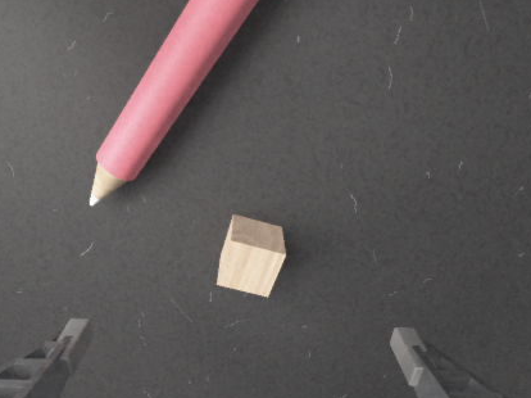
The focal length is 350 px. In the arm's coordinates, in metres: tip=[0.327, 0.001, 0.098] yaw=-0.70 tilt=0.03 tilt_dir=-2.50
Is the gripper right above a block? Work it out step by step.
Block: at (252, 256)
Where the gripper would land: (243, 269)
Gap right in the image ≈ 0.003 m
Gap up in the image ≈ 0.007 m
Image right, in the arm's axes = (cos(yaw), sin(yaw)) = (cos(-0.70), sin(-0.70)) = (0.765, -0.644)
Image up, in the arm's axes = (-sin(yaw), cos(yaw)) = (0.644, 0.765)
Move = gap right * image right + gap up * image up = 0.003 * (0.765, -0.644) + 0.007 * (0.644, 0.765) = (0.007, 0.003) m
Goal = tip + move = (0.327, 0.001) + (0.007, 0.003) = (0.334, 0.004) m
Length of the move = sqrt(0.007^2 + 0.003^2) = 0.008 m
Lined up (within 0.02 m)? 0.008 < 0.02, so yes
